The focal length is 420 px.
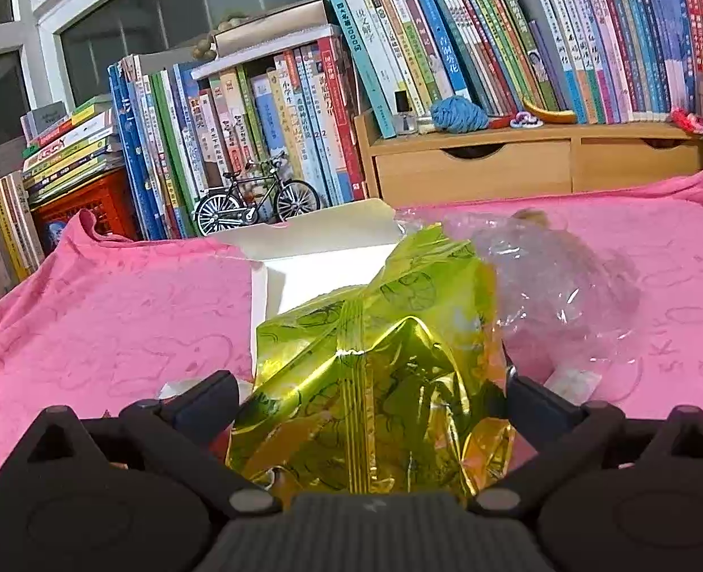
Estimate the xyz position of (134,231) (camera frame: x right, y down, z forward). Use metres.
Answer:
(-0.340, -0.083, 0.594)

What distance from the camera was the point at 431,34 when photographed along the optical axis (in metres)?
0.455

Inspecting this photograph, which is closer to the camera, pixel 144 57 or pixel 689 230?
pixel 689 230

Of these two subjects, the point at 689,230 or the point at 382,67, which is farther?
the point at 382,67

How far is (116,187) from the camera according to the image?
0.555 meters

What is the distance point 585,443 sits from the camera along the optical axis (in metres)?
0.068

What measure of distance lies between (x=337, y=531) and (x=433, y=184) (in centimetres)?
47.3

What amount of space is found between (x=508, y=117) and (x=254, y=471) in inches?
19.11

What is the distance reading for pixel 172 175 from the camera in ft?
1.860

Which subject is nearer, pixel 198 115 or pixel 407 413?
pixel 407 413

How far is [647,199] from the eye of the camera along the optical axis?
0.390 meters

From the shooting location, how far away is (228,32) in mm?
487

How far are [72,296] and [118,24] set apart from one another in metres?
0.671

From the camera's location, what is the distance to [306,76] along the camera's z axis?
48.8 centimetres

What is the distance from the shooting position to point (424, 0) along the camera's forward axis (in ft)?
1.424

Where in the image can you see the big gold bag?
[376,369]

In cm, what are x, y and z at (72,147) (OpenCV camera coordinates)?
(-44.7, -21.5, 54.1)

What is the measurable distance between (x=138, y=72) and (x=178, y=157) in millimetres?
142
